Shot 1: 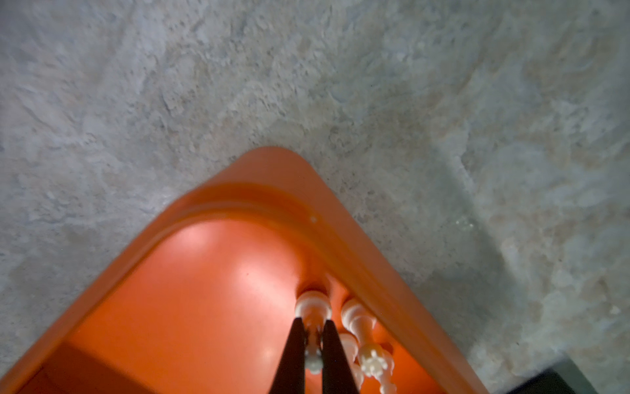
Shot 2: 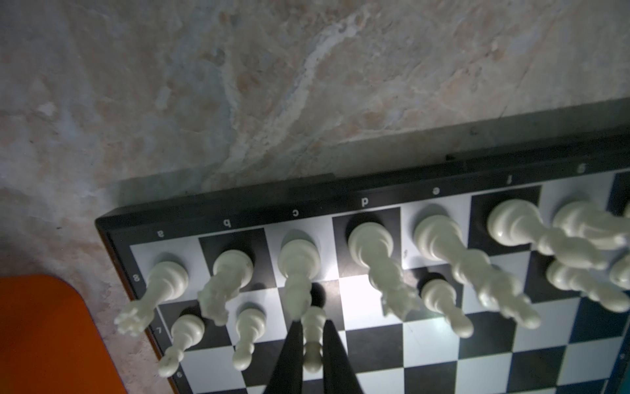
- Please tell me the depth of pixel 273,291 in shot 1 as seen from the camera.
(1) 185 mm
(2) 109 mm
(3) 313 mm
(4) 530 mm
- (2)
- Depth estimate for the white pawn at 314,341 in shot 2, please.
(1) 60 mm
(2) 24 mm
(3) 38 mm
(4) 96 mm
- (4)
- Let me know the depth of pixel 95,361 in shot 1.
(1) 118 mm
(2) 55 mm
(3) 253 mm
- (1)
